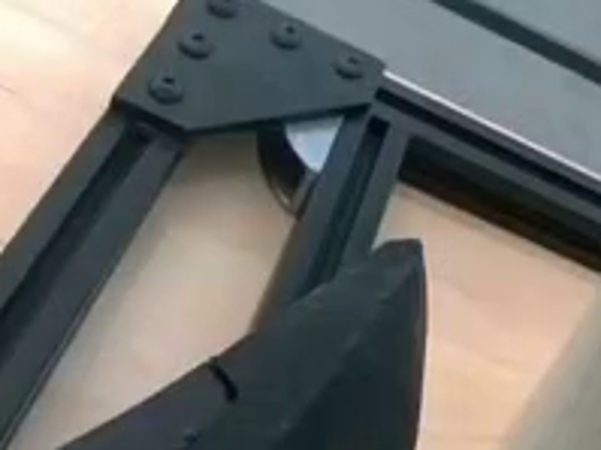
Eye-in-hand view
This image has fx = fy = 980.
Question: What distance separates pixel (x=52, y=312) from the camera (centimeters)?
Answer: Roughly 23.0 cm from the viewpoint.

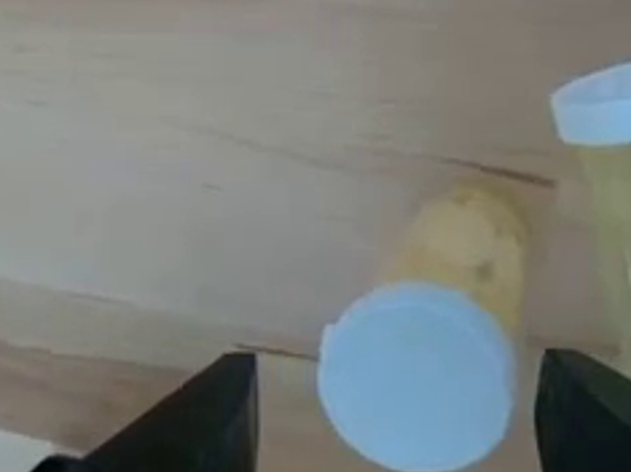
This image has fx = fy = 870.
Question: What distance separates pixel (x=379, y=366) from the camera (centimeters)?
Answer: Roughly 11.7 cm from the viewpoint.

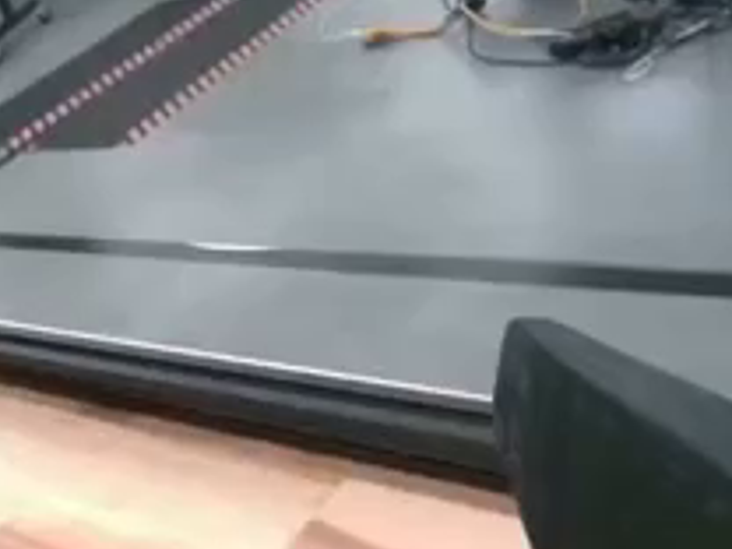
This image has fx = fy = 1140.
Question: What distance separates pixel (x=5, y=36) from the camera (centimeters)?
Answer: Roughly 518.4 cm from the viewpoint.

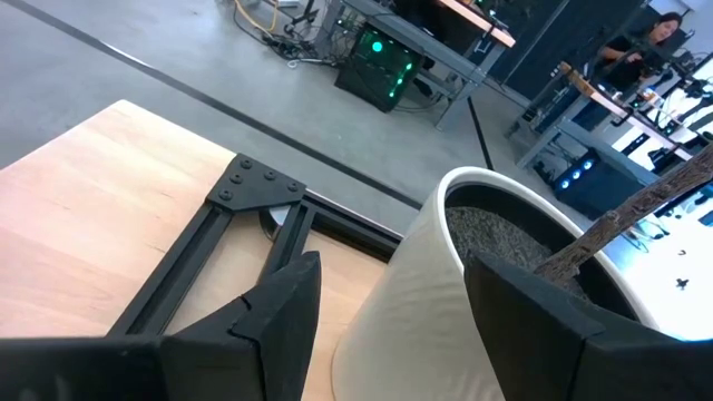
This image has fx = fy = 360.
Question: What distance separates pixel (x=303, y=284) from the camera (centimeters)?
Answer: Roughly 8.3 cm from the viewpoint.

